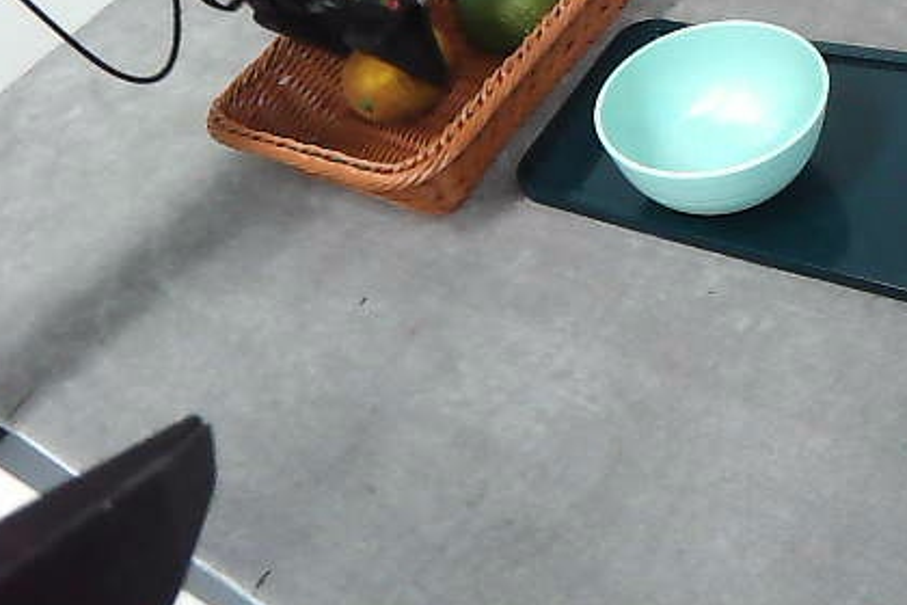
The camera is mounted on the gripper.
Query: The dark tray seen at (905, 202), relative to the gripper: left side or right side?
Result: right
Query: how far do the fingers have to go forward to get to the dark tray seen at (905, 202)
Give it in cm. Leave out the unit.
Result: 35.1
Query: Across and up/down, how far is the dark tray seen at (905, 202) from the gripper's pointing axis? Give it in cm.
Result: right: 16.7, down: 10.0
